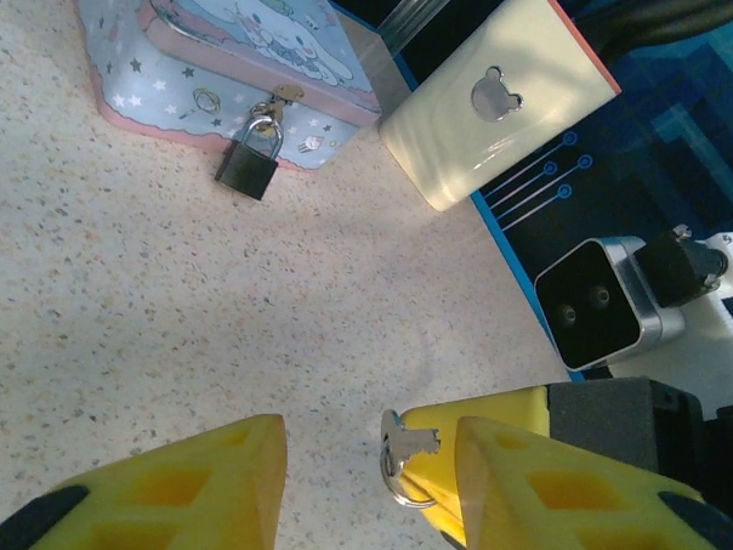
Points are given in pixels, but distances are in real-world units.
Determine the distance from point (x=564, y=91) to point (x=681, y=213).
around 9 in
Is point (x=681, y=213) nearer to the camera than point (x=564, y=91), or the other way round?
point (x=564, y=91)
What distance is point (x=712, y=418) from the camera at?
around 6 in
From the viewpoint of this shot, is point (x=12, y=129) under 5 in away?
no
